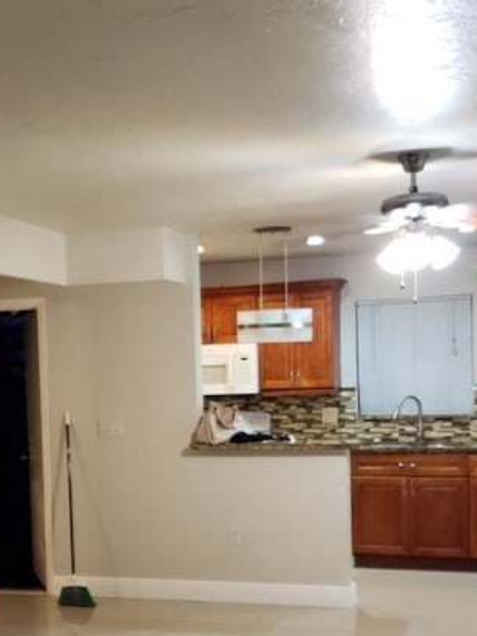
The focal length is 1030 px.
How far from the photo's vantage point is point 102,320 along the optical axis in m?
6.77

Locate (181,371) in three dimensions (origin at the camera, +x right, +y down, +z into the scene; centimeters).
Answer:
(-37, 35, 665)

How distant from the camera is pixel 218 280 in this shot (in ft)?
27.9

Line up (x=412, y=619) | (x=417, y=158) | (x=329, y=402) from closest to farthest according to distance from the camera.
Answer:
(x=417, y=158)
(x=412, y=619)
(x=329, y=402)

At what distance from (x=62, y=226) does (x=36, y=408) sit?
150cm

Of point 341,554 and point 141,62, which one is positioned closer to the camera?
point 141,62

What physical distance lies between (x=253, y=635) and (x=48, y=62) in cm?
363

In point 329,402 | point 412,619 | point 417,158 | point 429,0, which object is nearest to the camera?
point 429,0

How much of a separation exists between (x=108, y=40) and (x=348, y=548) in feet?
13.9

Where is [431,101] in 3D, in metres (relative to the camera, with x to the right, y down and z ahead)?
(0.65, -0.73, 3.67)

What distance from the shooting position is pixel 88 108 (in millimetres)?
3502

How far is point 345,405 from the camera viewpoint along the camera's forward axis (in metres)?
8.28

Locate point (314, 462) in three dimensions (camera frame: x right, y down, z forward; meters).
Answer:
(0.47, 0.90, 6.41)

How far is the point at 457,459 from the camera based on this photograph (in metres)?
7.39

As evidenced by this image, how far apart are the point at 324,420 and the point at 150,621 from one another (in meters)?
2.84

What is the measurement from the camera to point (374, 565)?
7.61 meters

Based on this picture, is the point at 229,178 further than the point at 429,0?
Yes

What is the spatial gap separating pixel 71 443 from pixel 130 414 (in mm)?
460

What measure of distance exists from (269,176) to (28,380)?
2941 millimetres

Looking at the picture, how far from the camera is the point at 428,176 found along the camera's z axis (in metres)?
5.02

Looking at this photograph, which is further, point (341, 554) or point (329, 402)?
point (329, 402)

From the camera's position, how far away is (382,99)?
11.8 ft

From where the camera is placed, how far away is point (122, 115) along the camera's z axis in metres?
3.60
